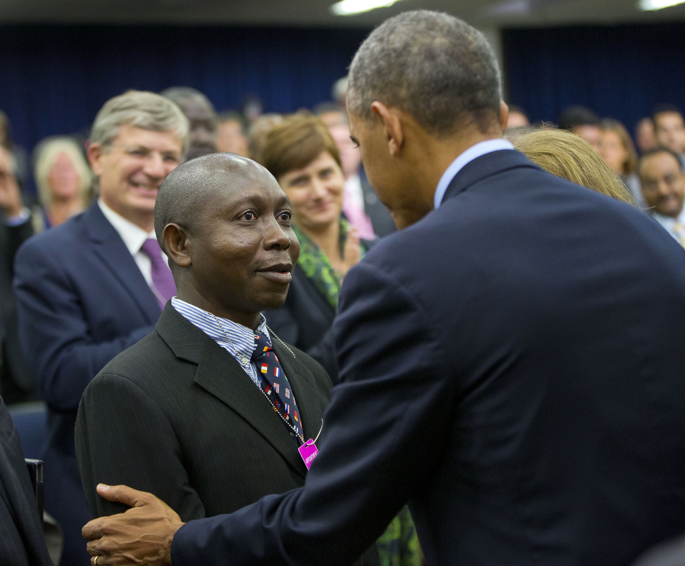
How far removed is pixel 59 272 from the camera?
2.34m

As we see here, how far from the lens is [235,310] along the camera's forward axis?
1647 mm

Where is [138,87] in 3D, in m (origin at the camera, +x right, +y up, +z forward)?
(-2.73, 2.60, 10.45)

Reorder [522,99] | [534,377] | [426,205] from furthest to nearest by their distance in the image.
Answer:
1. [522,99]
2. [426,205]
3. [534,377]

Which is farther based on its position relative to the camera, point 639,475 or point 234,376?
point 234,376

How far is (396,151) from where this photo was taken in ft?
4.30

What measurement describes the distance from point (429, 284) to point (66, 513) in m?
1.50

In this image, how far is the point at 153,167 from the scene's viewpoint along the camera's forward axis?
2.57 m

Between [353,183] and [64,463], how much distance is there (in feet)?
8.46

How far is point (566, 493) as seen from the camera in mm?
1152

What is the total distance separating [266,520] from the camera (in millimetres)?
1346

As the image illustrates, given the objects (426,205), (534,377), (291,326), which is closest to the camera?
(534,377)

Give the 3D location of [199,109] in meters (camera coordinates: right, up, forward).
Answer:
(-0.65, 0.79, 3.57)

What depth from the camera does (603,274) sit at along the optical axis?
1.19 metres

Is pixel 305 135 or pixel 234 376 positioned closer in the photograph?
pixel 234 376

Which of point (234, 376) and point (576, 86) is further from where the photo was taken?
point (576, 86)

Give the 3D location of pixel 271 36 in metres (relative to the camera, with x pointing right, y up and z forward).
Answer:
(-1.01, 3.49, 11.10)

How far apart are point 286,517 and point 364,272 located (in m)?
0.44

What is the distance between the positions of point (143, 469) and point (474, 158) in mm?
816

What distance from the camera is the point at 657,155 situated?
464 cm

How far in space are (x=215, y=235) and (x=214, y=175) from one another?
134 mm

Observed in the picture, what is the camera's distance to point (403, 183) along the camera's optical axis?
4.42 feet

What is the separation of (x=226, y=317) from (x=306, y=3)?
352 inches
